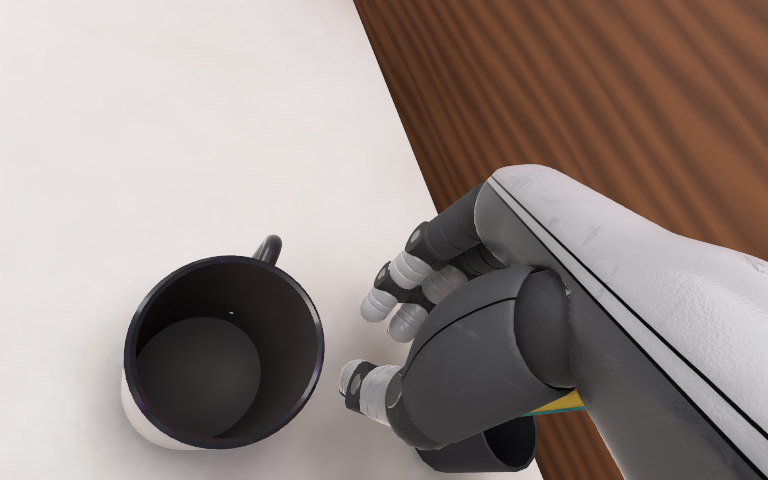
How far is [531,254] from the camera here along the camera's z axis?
0.367 feet

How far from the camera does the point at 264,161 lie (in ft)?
1.171

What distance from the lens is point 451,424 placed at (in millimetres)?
119

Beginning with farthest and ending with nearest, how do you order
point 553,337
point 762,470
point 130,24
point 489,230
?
point 130,24
point 489,230
point 553,337
point 762,470

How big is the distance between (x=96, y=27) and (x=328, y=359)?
347 millimetres

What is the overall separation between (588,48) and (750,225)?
282 mm

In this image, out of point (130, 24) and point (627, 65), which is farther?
point (627, 65)

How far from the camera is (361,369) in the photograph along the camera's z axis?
0.188 metres

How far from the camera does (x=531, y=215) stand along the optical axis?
120 mm

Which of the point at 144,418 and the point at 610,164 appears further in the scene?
the point at 610,164

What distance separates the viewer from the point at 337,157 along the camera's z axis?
0.414 metres

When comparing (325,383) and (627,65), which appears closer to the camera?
(325,383)

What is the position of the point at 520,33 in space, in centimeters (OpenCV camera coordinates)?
(20.7, -31.3, 56.4)

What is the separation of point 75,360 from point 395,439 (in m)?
0.230

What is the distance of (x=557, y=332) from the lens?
0.091 metres

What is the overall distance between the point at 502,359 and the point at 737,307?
0.049 m

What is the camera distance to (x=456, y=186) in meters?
0.676

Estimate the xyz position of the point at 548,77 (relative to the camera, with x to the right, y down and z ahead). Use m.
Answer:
(0.236, -0.233, 0.534)

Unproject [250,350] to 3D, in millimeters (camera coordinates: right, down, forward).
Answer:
(-97, 80, 269)

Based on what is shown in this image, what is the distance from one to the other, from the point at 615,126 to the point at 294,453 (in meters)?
0.506

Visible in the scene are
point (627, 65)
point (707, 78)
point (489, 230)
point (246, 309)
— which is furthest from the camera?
point (627, 65)

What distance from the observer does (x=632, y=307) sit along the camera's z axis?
0.078 metres

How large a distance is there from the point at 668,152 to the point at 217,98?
49.5 centimetres
